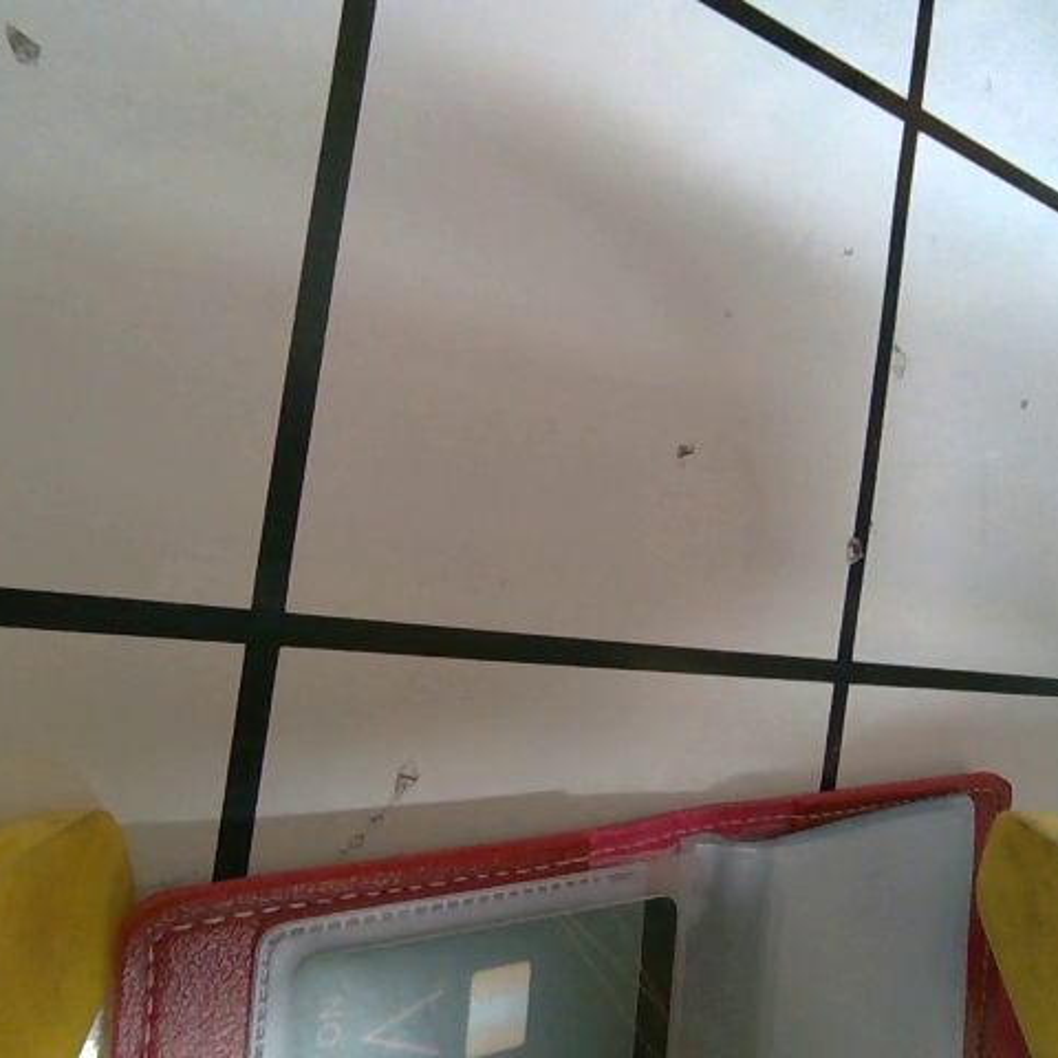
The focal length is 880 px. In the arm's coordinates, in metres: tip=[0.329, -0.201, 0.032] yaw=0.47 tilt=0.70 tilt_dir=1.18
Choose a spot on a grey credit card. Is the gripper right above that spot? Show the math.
Grey credit card: pixel (479, 995)
Spot straight below the gripper: (451, 790)
Gap right in the picture: about 0.002 m
Gap up in the picture: about -0.027 m
Picture right, in the arm's axes = (cos(yaw), sin(yaw)) = (cos(0.47), sin(0.47)) = (0.892, 0.453)
Picture up, in the arm's axes = (-sin(yaw), cos(yaw)) = (-0.453, 0.892)
Move = gap right * picture right + gap up * picture up = 0.002 * (0.892, 0.453) + (-0.027) * (-0.453, 0.892) = (0.014, -0.023) m
Goal = tip + move = (0.329, -0.201) + (0.014, -0.023) = (0.343, -0.224) m
Length of the move = sqrt(0.014^2 + (-0.023)^2) = 0.027 m
Lined up (within 0.02 m)? 0.027 >= 0.02, so no
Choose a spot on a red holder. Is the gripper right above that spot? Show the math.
Red holder: pixel (501, 878)
Spot straight below the gripper: (451, 790)
Gap right in the picture: about 0.006 m
Gap up in the picture: about -0.013 m
Picture right, in the arm's axes = (cos(yaw), sin(yaw)) = (cos(0.47), sin(0.47)) = (0.892, 0.453)
Picture up, in the arm's axes = (-sin(yaw), cos(yaw)) = (-0.453, 0.892)
Move = gap right * picture right + gap up * picture up = 0.006 * (0.892, 0.453) + (-0.013) * (-0.453, 0.892) = (0.011, -0.009) m
Goal = tip + move = (0.329, -0.201) + (0.011, -0.009) = (0.340, -0.210) m
Length of the move = sqrt(0.011^2 + (-0.009)^2) = 0.014 m
Lined up (within 0.02 m)? 0.014 < 0.02, so yes
